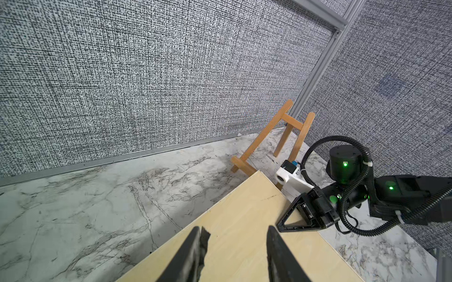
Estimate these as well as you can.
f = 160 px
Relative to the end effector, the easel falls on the right.
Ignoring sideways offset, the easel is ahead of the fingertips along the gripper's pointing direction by 347 millimeters.
